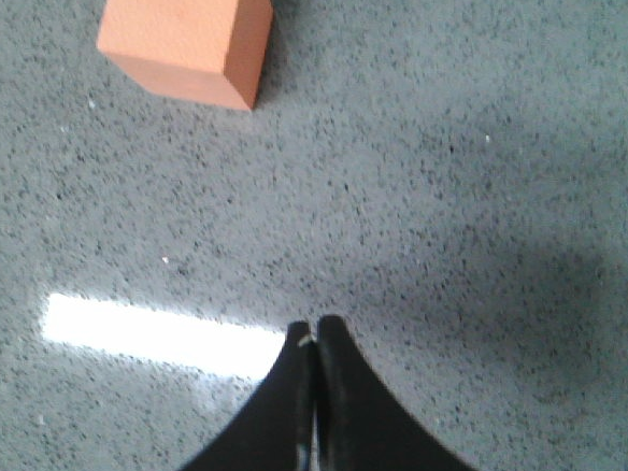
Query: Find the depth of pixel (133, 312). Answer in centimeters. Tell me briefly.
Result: Along the camera's viewing axis, pixel (133, 312) is 29.1 centimeters out.
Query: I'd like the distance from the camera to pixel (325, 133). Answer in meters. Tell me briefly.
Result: Pixel (325, 133) lies at roughly 0.288 meters from the camera.
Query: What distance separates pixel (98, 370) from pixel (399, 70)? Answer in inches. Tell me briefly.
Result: distance from pixel (98, 370) to pixel (399, 70) is roughly 9.1 inches
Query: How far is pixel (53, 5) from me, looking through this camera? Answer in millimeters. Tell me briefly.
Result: The distance from the camera to pixel (53, 5) is 306 millimeters.
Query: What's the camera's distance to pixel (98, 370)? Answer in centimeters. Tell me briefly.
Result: The range from the camera to pixel (98, 370) is 29.0 centimeters.
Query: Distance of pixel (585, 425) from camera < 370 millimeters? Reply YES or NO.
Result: YES.
